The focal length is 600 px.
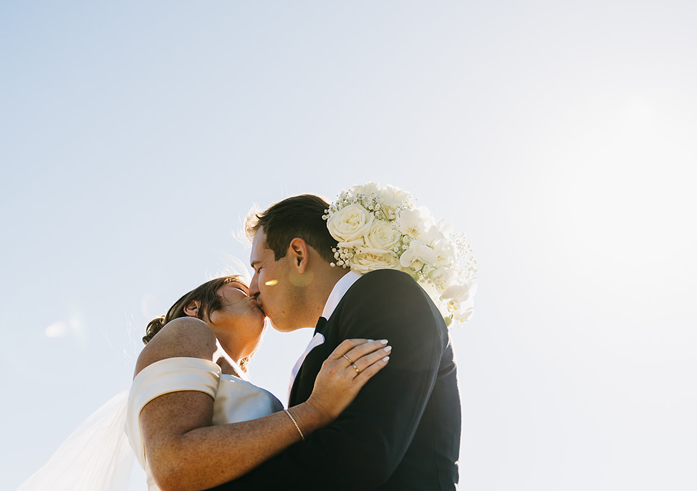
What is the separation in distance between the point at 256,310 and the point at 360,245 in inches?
48.7

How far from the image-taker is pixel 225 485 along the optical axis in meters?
2.57

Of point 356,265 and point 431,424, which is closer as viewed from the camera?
point 431,424

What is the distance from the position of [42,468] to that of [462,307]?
11.3ft

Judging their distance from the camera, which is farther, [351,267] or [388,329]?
[351,267]

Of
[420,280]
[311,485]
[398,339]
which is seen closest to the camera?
[311,485]

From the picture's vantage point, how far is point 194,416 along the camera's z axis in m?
2.99

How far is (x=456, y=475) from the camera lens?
117 inches

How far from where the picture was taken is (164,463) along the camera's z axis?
269 centimetres

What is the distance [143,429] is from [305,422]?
88 centimetres

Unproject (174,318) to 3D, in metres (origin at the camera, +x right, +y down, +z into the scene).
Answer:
(-1.43, 0.60, 4.81)

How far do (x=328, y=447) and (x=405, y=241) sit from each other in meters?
1.94

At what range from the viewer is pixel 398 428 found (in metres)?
2.63

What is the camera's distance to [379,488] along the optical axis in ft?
8.64

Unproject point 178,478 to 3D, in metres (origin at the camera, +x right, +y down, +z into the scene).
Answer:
(-0.78, 1.07, 2.65)

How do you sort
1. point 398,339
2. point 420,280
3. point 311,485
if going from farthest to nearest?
point 420,280 → point 398,339 → point 311,485

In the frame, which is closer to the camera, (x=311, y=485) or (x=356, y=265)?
(x=311, y=485)

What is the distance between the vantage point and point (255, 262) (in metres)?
4.56

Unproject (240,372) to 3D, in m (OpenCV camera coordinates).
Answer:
(-0.90, 1.06, 4.88)

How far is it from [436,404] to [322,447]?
81cm

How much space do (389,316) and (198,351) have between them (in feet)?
4.27

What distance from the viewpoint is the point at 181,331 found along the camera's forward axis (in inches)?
146

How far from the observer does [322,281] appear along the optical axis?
436 centimetres
